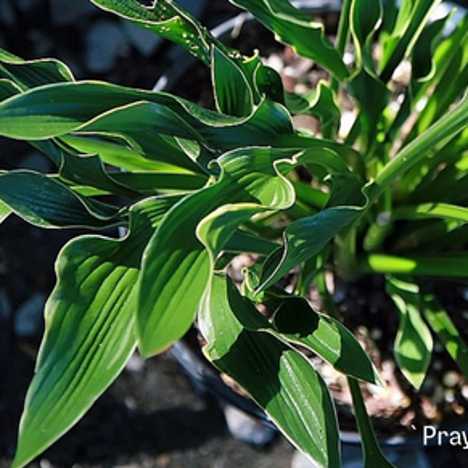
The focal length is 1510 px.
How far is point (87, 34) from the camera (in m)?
0.94
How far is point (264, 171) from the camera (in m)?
0.57
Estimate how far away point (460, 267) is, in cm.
67.0
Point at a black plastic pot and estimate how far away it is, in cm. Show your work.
Location: (349, 438)
Edges: (214, 29), (414, 463)
Size in pixels = √((414 - 214)² + (463 - 29)²) = 478 px
True size ≈ 22.7 cm
Distance = focal length · true size / size in pixels = 1510 · 22.7 / 478 = 71.7 cm
